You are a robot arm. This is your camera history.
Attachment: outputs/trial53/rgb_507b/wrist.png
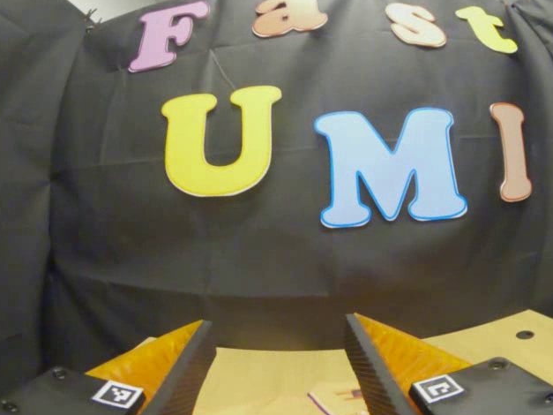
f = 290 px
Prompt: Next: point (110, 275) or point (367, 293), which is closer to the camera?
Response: point (367, 293)

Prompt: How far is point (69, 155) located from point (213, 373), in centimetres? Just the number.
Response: 86.3

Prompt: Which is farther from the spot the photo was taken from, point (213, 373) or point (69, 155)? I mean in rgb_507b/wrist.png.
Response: point (69, 155)

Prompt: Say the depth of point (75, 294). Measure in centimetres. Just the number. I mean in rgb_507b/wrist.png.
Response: 73.3

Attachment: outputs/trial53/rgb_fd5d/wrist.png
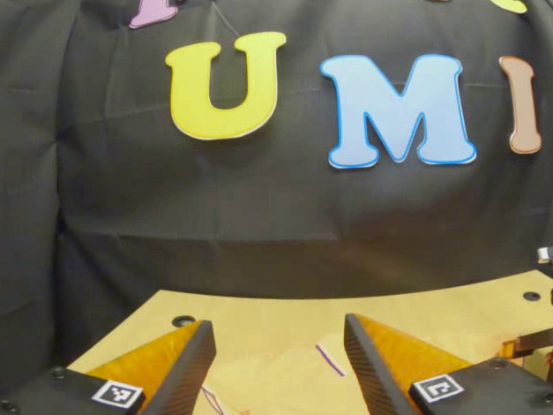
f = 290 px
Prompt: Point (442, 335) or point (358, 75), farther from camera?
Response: point (358, 75)

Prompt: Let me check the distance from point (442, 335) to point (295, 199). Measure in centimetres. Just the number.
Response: 48.9

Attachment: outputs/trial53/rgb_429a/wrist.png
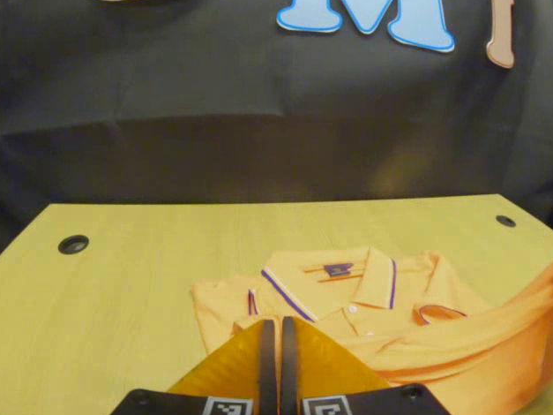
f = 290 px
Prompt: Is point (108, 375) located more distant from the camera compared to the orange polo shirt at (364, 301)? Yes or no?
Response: no

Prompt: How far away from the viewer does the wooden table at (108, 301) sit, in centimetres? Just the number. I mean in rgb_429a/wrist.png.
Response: 27.6

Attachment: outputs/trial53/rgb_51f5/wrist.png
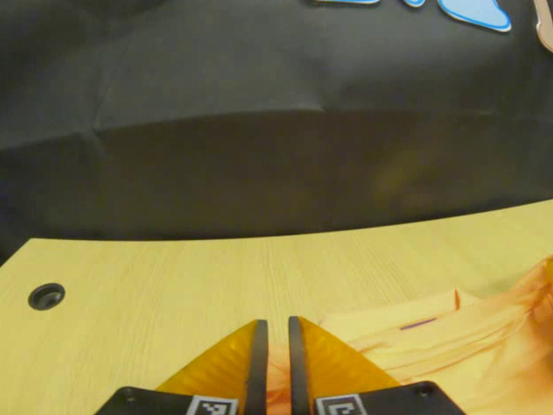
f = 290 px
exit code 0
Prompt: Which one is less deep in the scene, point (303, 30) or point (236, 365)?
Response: point (236, 365)

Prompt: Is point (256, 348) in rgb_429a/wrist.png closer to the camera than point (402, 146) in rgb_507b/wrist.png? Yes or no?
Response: yes

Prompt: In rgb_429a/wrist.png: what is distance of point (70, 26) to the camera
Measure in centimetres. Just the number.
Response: 31.1

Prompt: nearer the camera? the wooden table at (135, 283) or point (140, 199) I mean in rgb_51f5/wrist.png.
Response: wooden table at (135, 283)

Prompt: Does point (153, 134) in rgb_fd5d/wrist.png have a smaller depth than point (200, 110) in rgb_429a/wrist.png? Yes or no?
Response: no

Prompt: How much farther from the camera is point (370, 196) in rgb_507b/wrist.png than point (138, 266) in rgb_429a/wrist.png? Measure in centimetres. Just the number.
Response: 27.2

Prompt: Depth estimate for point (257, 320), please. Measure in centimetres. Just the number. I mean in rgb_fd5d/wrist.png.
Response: 61.8

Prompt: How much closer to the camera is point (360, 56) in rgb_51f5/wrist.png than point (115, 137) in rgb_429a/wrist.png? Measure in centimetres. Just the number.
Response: 17.4

